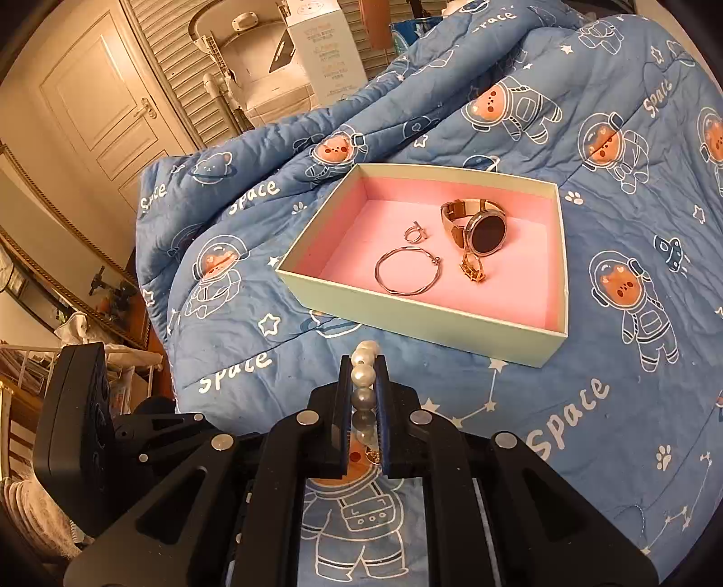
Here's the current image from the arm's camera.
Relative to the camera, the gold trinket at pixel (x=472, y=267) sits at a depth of 0.21 meters.
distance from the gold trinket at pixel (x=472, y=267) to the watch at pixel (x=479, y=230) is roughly 0.03 meters
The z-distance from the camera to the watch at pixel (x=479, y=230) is 0.20 meters.
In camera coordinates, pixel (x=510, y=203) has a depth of 0.22 meters.
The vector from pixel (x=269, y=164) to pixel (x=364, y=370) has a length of 0.31 meters.
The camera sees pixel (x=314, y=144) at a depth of 0.33 meters.
